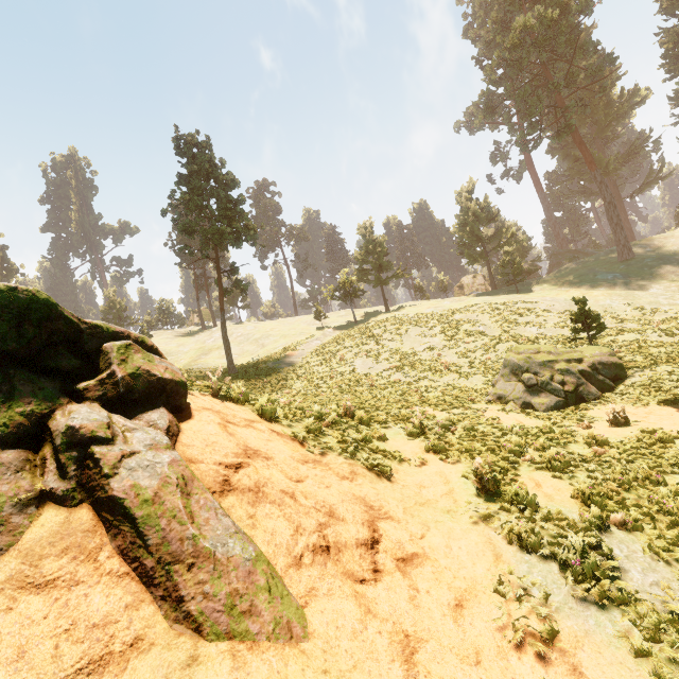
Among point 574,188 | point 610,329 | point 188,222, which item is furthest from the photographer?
point 574,188

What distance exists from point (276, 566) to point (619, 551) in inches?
246

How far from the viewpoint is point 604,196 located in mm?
43000

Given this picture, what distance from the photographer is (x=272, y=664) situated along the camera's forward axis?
3.80 metres

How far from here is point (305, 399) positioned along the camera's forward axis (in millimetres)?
19312

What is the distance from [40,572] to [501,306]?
3645 centimetres

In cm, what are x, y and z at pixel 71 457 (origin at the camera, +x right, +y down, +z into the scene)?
(-372, 164, 472)

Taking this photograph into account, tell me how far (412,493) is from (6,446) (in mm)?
7519

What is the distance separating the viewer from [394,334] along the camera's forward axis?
1266 inches

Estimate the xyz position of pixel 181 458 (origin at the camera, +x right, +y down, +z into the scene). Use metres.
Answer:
(-2.56, 1.94, 5.51)

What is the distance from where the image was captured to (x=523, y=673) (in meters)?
4.52

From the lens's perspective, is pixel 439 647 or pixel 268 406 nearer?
pixel 439 647

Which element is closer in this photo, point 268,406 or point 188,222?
point 268,406

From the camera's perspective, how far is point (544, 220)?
254ft

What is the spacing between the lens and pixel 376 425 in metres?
12.7

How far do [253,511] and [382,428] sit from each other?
24.2ft

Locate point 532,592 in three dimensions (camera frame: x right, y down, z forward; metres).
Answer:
(3.13, 4.12, 5.52)

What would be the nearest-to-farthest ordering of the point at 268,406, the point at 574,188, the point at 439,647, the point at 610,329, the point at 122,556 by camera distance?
the point at 122,556
the point at 439,647
the point at 268,406
the point at 610,329
the point at 574,188

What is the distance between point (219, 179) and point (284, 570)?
35423 mm

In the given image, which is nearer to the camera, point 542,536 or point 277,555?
point 277,555

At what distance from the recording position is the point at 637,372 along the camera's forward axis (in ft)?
52.7

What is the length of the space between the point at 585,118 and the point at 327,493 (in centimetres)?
8152

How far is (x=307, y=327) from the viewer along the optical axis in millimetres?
49906
